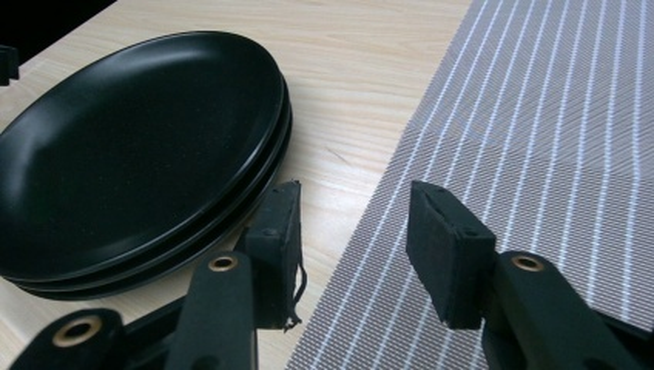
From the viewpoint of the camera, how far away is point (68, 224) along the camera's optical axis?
202mm

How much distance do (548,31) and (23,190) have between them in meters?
0.401

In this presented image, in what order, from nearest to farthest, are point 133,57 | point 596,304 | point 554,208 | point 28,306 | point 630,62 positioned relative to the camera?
point 596,304 < point 554,208 < point 28,306 < point 630,62 < point 133,57

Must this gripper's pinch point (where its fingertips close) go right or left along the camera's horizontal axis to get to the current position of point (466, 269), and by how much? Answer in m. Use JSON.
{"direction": "right", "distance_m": 0.022}

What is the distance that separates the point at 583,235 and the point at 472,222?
133 mm

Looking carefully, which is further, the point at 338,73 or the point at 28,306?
the point at 338,73

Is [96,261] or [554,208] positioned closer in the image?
[96,261]

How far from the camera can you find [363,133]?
9.35 inches

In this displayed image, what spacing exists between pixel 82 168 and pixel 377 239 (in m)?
0.209

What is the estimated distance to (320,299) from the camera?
0.174 metres

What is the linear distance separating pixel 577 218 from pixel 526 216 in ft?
0.078

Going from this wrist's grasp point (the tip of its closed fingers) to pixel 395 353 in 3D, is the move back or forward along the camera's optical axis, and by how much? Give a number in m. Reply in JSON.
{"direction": "forward", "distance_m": 0.040}

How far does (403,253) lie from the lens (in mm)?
180

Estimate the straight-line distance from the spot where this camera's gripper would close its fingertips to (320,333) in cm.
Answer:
8.5

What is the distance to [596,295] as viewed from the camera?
0.150 meters

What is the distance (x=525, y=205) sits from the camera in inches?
7.15

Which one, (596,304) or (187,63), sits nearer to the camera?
(596,304)

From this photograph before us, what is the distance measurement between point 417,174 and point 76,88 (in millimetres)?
274

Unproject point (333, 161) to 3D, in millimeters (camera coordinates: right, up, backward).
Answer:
(5, 16, -227)

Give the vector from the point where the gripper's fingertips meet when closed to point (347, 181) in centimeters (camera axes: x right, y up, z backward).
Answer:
(0.5, 0.9, -10.3)

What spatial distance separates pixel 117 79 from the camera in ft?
0.913

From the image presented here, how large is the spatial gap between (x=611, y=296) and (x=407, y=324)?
3.58 inches

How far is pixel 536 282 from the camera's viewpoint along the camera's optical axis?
0.205 ft

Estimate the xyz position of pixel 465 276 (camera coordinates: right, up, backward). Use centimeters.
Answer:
(3.0, -2.0, -7.3)

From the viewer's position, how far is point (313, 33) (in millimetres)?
331

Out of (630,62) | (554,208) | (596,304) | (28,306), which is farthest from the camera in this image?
(630,62)

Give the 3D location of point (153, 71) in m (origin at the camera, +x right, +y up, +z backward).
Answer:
(-0.145, 0.095, -0.280)
